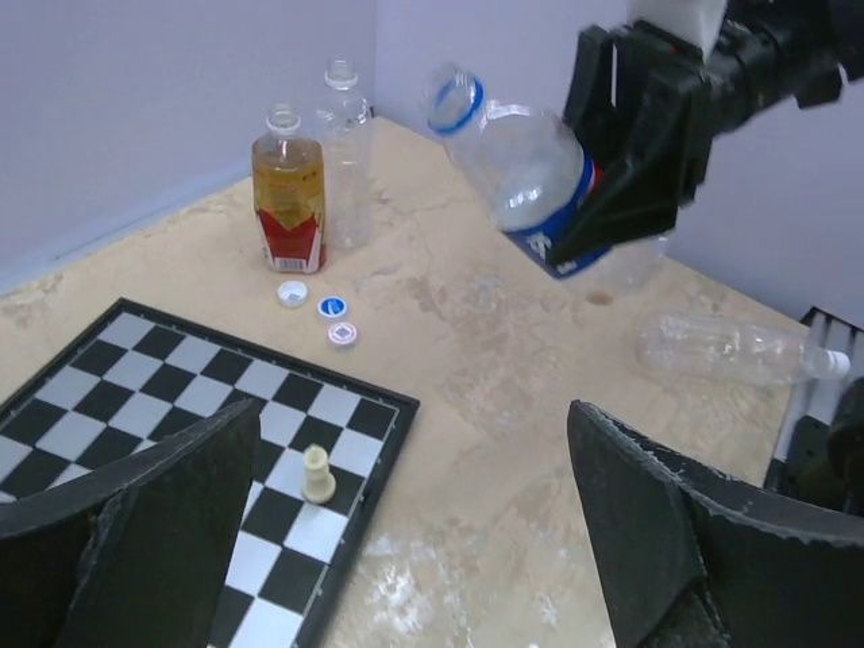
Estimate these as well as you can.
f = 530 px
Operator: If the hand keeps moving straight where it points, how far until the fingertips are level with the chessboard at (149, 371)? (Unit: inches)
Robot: I'd say 7.8in.
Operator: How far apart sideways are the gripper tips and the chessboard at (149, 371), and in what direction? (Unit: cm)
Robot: It's 24.7cm to the left.
